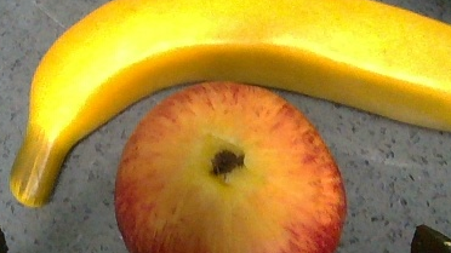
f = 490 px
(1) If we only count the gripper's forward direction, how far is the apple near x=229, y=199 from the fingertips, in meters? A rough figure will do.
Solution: 0.02m
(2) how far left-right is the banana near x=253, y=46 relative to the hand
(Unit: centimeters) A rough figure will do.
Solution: 3cm right
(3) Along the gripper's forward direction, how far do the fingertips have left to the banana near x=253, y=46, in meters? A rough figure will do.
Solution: 0.09m
